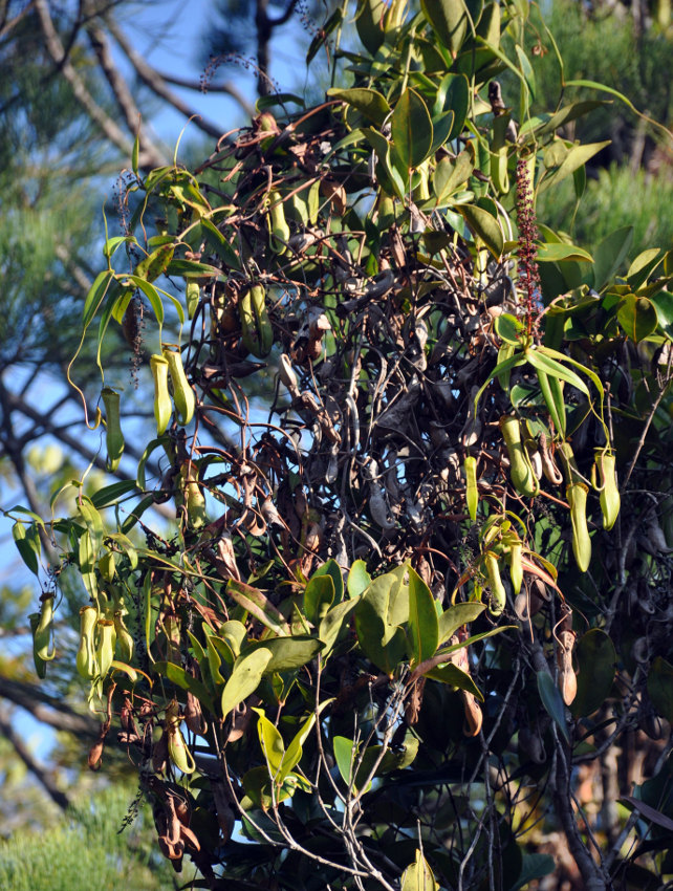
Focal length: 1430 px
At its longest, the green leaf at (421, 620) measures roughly 0.11 m.
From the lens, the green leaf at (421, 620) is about 1.60 m away.
